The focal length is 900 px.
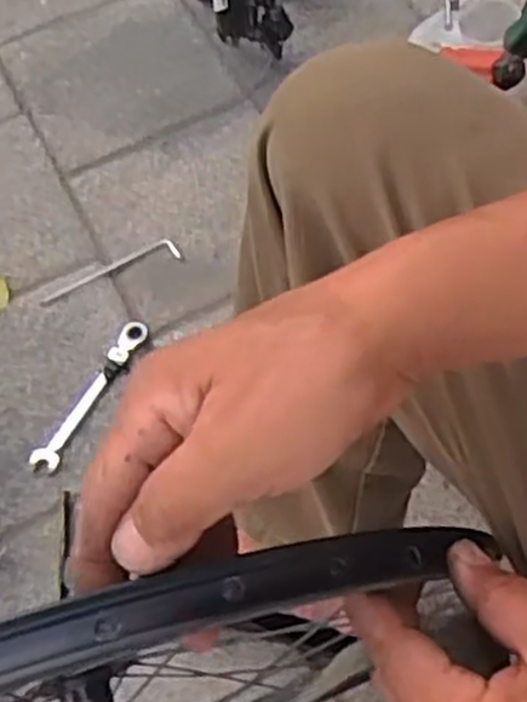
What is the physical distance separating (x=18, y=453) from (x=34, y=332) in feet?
0.43

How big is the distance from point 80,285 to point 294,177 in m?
0.59

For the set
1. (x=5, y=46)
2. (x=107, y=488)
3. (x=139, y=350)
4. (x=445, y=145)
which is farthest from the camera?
(x=5, y=46)

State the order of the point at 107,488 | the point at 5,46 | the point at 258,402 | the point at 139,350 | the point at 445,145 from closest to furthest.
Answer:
the point at 258,402 < the point at 107,488 < the point at 445,145 < the point at 139,350 < the point at 5,46

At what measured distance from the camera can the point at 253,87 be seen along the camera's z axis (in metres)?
1.07

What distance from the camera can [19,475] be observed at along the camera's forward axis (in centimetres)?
88.5

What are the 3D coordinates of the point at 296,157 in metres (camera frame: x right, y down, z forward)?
(0.015, -0.090, 0.415)

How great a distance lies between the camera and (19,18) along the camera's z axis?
1157mm

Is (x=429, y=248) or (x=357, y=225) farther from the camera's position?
(x=357, y=225)

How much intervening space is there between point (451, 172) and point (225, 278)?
592 mm

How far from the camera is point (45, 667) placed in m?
0.32

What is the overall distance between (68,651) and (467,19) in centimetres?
57.3

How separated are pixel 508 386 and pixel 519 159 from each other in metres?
0.10

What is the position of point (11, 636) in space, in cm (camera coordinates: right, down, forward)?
(-8.7, 9.8, 32.3)

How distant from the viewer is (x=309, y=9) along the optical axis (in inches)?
43.97

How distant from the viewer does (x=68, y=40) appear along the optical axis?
1138 mm

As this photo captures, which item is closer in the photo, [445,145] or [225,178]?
[445,145]

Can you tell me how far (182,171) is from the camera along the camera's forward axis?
3.368ft

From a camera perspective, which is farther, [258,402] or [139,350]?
[139,350]

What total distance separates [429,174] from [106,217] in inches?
26.66

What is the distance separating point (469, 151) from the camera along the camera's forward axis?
1.305 ft

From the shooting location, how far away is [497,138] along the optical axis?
1.323ft

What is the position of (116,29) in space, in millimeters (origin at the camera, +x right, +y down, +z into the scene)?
(-187, -411, 1150)
